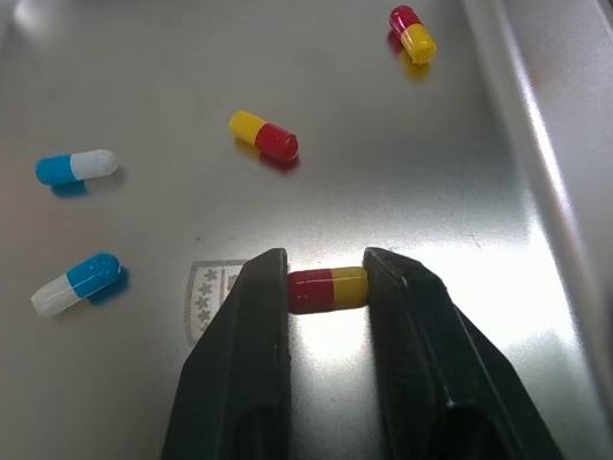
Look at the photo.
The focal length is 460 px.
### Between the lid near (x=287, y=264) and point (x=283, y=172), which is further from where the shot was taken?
This photo doesn't show any lid.

### is point (x=355, y=248) closer than 20 cm to the camera
Return a boolean.
true

### Locate a glossy red-and-yellow capsule with one point.
(x=328, y=289)

### How far is point (x=497, y=31) to point (x=144, y=231)?
approx. 11.6 cm

